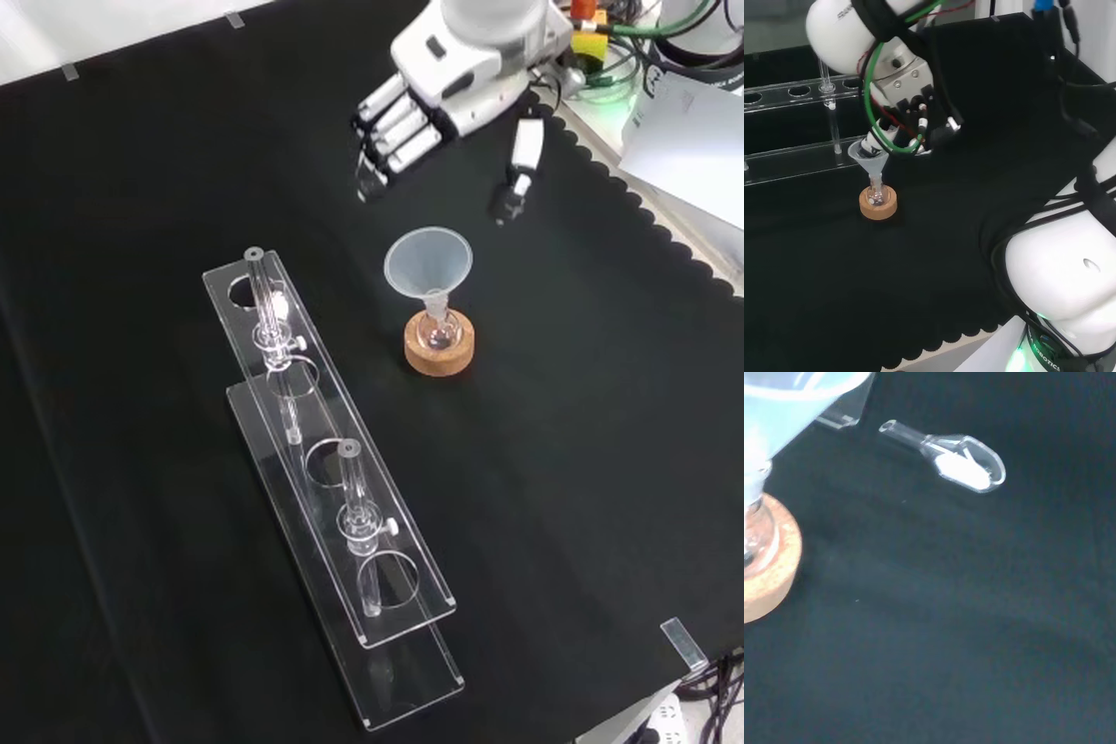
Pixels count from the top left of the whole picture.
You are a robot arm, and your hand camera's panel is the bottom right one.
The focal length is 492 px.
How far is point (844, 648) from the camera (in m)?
0.297
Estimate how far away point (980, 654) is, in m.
0.325
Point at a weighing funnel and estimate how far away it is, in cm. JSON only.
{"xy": [958, 459], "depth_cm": 40.2}
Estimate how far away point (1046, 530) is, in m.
0.406
